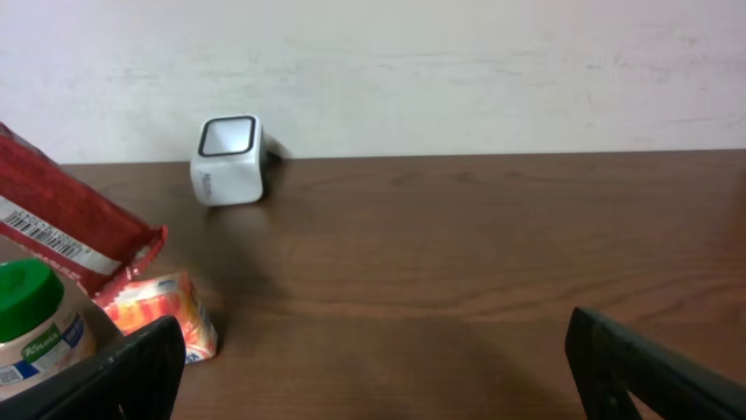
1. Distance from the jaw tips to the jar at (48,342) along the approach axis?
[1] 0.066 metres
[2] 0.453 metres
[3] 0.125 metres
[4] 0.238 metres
3
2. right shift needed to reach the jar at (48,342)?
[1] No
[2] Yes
1
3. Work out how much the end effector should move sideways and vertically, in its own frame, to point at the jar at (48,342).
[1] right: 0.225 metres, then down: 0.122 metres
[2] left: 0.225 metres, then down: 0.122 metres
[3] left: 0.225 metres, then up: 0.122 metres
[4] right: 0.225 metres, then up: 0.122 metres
2
